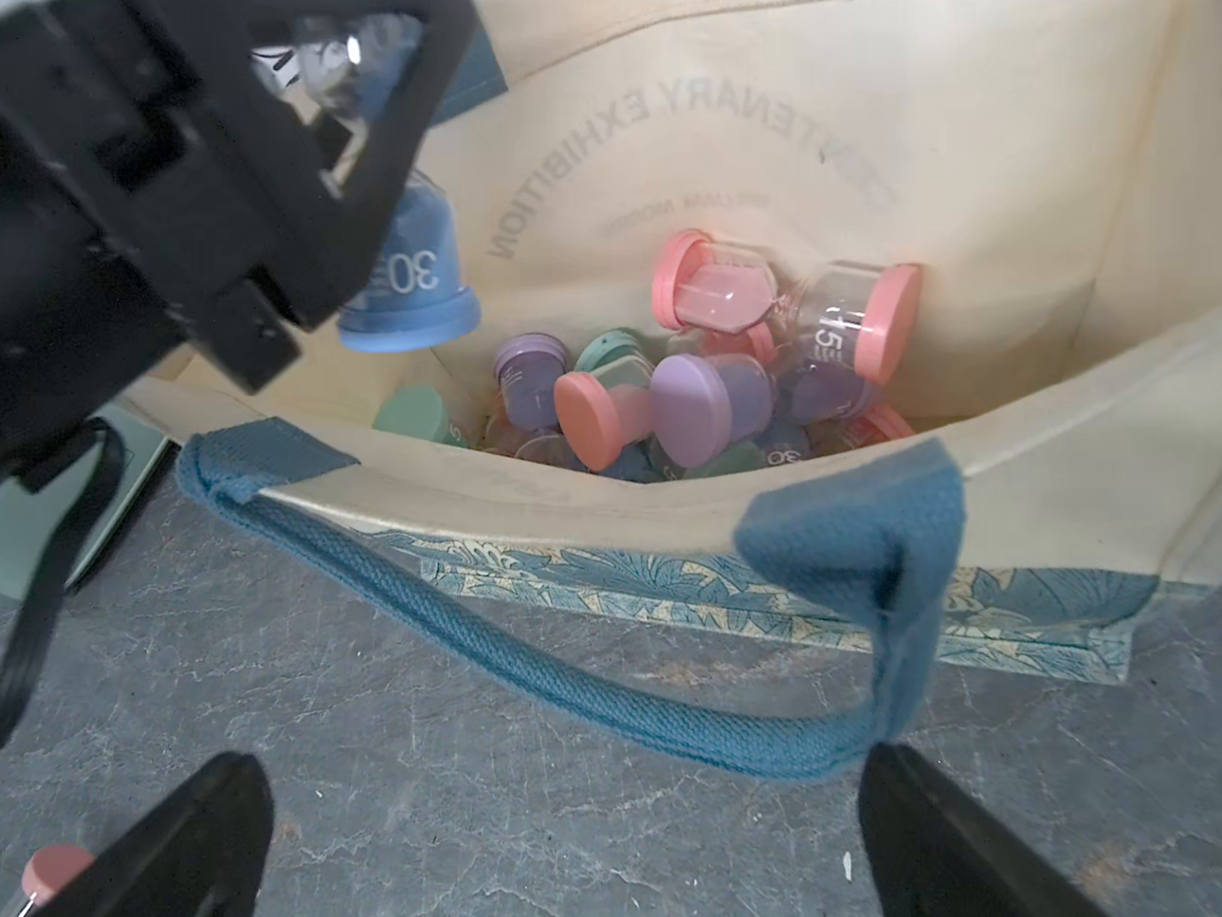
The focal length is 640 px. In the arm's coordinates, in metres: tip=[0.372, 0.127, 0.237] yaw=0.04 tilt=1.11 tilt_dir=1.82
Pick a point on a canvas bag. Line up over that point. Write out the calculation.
Canvas bag: pixel (1052, 146)
Where the gripper would land: (772, 854)
Offset right in the picture ≈ 0.130 m
Offset up in the picture ≈ 0.158 m
Picture right, in the arm's axes = (cos(yaw), sin(yaw)) = (cos(0.04), sin(0.04)) = (0.999, 0.040)
Picture up, in the arm's axes = (-sin(yaw), cos(yaw)) = (-0.040, 0.999)
Move = offset right × picture right + offset up × picture up = 0.130 × (0.999, 0.040) + 0.158 × (-0.040, 0.999) = (0.124, 0.163) m
Target = tip + move = (0.372, 0.127) + (0.124, 0.163) = (0.496, 0.290) m
Distance to move = √(0.124² + 0.163²) = 0.205 m
Already lined up (within 0.02 m)? 0.205 ≥ 0.02, so no
